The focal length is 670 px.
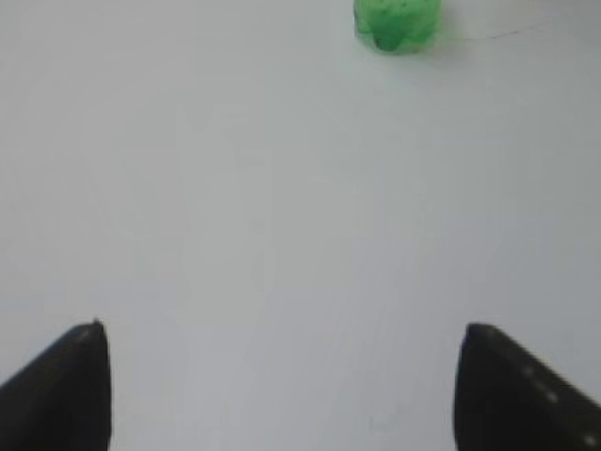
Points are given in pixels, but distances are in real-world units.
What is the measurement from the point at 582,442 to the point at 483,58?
1.522 ft

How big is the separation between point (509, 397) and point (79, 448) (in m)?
0.064

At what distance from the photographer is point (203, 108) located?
1.516 ft

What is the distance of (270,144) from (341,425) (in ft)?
0.625

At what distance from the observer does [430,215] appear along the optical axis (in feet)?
1.370

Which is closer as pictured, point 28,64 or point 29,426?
point 29,426

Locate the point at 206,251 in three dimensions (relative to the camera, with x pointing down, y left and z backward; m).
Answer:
(0.015, 0.055, -0.392)

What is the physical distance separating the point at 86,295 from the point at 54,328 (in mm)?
24

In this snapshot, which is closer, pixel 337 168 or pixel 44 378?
pixel 44 378

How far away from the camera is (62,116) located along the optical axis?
44.7 centimetres

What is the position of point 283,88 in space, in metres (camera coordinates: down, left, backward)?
(-0.098, 0.012, -0.479)

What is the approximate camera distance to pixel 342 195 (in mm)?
424

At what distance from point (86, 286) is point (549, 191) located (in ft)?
0.941

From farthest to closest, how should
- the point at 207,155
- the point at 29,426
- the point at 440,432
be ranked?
the point at 207,155 > the point at 440,432 > the point at 29,426

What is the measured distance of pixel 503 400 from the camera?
10.1cm

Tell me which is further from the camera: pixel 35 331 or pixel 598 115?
pixel 598 115

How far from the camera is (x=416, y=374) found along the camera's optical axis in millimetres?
356

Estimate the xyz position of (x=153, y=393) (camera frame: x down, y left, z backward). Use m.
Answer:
(0.084, 0.073, -0.340)

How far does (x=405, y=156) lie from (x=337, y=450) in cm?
19.8

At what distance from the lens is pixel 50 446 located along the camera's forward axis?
92 mm

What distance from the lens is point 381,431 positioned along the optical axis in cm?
33.7

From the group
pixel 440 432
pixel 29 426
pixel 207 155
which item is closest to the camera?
pixel 29 426

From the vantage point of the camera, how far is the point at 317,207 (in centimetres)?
41.7
